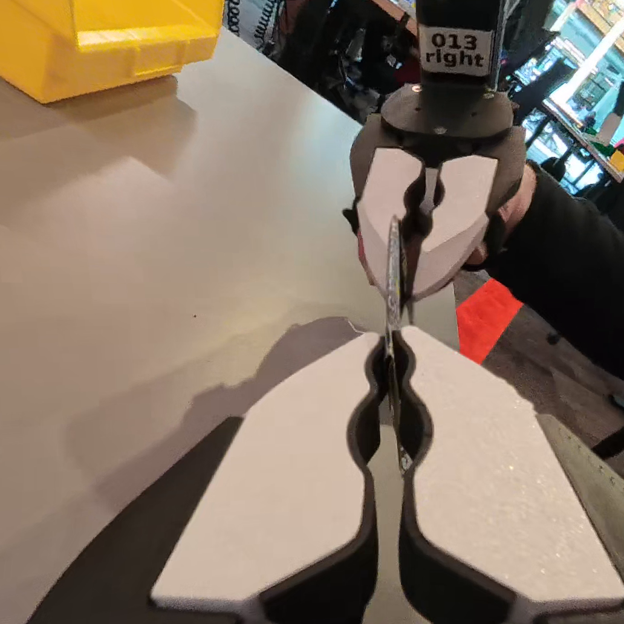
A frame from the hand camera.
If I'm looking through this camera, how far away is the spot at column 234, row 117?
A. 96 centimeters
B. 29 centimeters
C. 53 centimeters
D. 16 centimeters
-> C.
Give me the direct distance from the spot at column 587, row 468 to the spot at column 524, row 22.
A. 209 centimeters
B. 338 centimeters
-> A.
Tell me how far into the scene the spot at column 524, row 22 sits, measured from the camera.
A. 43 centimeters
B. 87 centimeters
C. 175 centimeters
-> C.
